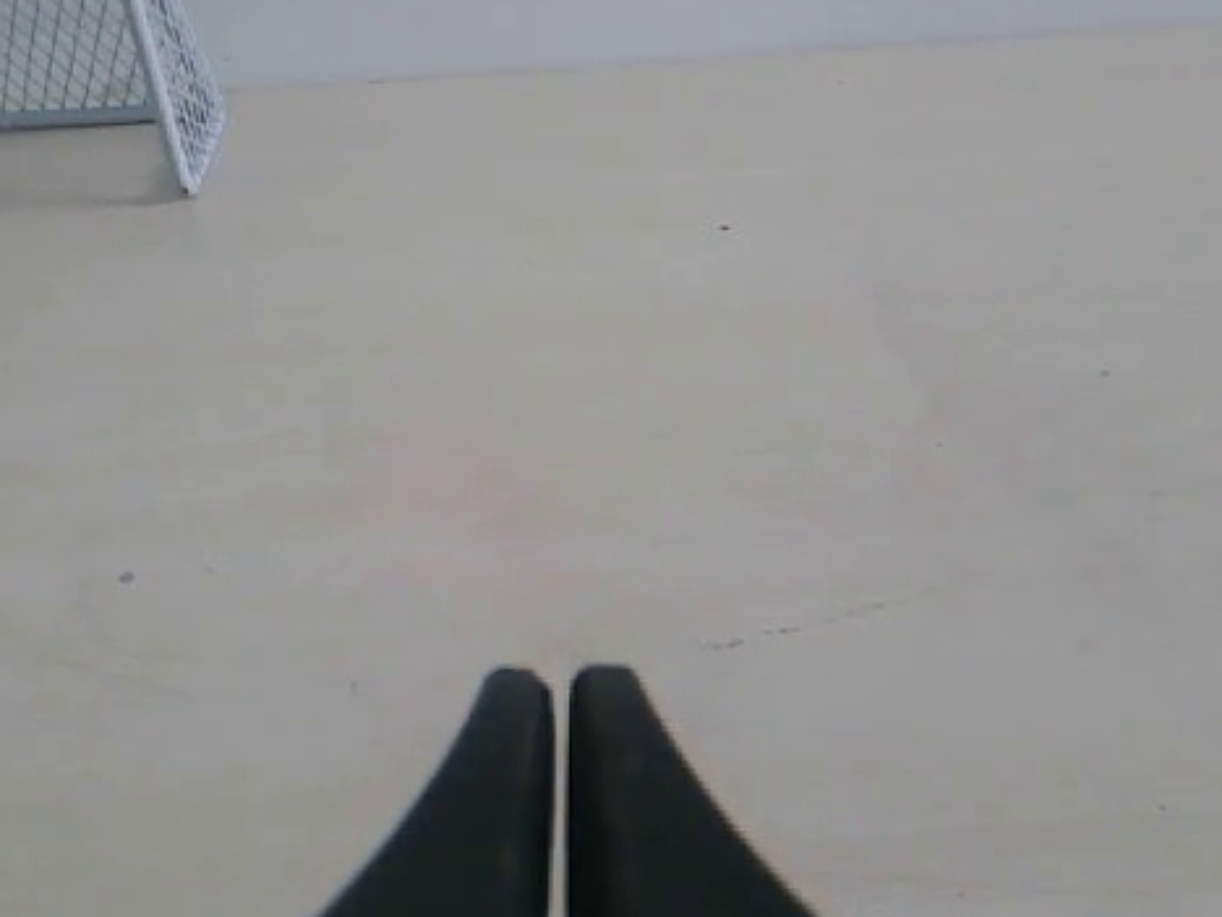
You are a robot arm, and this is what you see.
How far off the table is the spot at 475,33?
2.7 centimetres
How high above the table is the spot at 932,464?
0.0 centimetres
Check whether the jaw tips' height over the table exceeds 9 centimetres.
yes
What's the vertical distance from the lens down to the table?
26.3 centimetres
